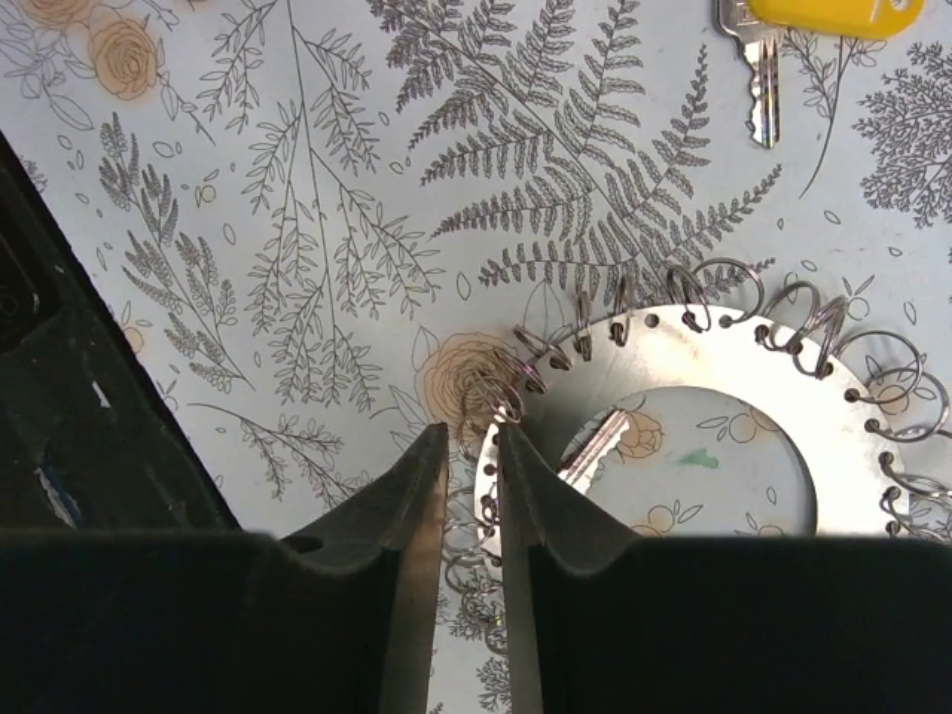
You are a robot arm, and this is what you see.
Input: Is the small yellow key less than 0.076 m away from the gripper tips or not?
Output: no
